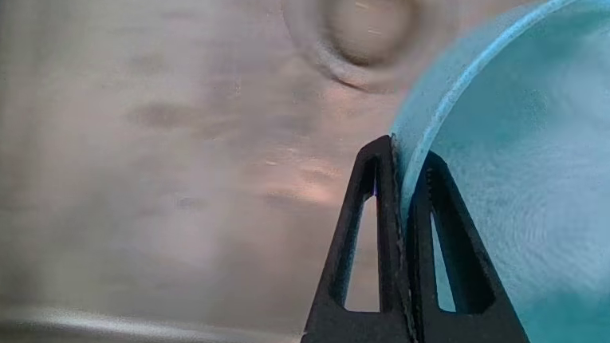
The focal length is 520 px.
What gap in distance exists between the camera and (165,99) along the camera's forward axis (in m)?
0.38

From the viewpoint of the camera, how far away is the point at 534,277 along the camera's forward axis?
15.9 cm

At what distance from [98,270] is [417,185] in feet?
1.12

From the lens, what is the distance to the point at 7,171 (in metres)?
0.37

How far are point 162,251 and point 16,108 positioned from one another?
139mm

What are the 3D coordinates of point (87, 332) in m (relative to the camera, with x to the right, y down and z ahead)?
(-0.156, 0.116, 0.382)

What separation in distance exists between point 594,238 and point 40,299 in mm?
367

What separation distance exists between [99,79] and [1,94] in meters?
0.06

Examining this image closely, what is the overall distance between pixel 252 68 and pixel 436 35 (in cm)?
14.7

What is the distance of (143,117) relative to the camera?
1.242ft

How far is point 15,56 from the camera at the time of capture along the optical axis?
35.3cm

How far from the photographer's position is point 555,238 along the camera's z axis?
0.16 metres

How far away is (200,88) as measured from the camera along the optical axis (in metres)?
0.38

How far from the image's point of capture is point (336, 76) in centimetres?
39.8

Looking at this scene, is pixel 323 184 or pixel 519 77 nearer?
pixel 519 77

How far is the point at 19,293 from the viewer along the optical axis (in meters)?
0.38

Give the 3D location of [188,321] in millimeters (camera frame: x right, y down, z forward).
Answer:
(-88, 114, 399)

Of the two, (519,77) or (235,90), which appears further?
(235,90)

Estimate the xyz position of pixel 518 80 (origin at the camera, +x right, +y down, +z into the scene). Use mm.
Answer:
(62, -26, 145)

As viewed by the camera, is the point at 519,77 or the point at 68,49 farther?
the point at 68,49

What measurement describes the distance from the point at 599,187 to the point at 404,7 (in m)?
0.27
